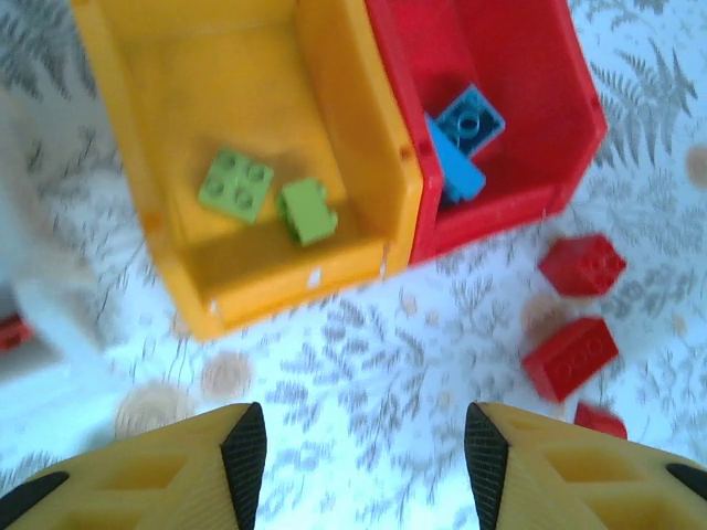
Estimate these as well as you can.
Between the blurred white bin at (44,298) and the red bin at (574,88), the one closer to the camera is the blurred white bin.
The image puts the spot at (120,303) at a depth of 228 mm.
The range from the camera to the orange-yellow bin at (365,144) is 223 mm.
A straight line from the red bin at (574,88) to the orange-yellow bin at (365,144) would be 127 mm long.
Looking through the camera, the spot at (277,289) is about 215 mm away.
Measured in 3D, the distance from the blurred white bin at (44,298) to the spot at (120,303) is 78 mm.
